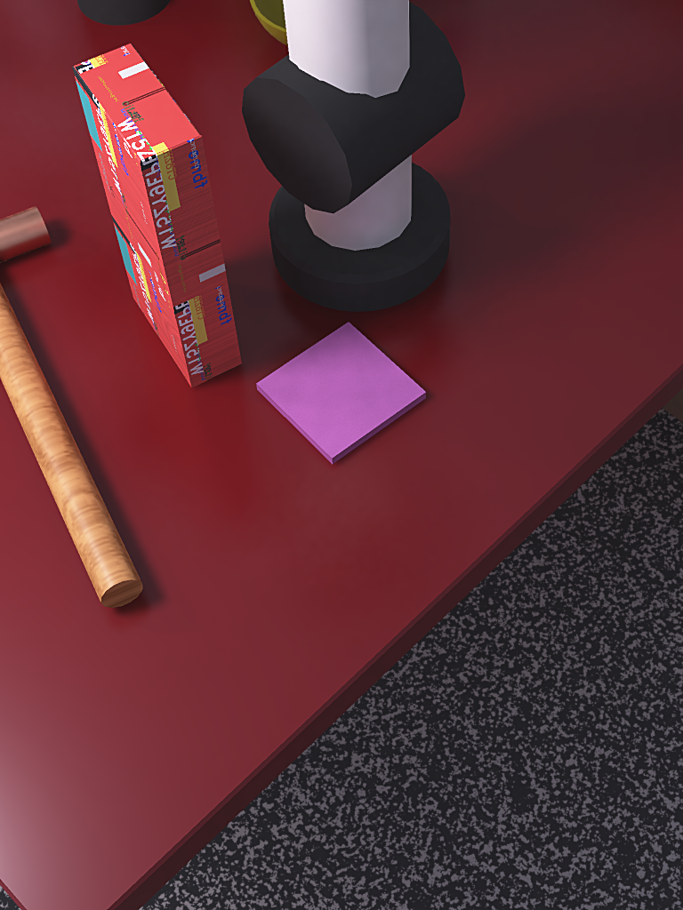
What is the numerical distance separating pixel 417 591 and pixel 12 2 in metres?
0.616

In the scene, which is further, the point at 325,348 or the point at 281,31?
the point at 281,31

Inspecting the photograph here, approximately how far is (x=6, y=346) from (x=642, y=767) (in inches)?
34.21

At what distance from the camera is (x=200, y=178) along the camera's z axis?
720mm

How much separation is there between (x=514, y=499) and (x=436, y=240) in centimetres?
18.3

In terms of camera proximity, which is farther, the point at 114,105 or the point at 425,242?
the point at 425,242

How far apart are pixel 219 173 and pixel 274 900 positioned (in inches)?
29.87

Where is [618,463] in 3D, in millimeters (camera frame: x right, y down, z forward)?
(333, 10, 1628)

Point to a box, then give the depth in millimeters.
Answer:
(161, 211), 723 millimeters

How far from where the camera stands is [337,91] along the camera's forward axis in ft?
2.473

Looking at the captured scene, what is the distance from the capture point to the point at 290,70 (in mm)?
759

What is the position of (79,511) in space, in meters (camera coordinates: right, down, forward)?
(-0.149, 0.032, 0.772)

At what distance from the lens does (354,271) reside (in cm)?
85.1

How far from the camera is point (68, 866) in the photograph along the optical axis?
2.239 feet

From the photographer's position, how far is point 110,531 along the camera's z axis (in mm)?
766

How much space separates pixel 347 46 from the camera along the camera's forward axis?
730mm

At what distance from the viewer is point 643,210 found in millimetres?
916

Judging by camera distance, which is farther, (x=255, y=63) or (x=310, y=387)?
(x=255, y=63)
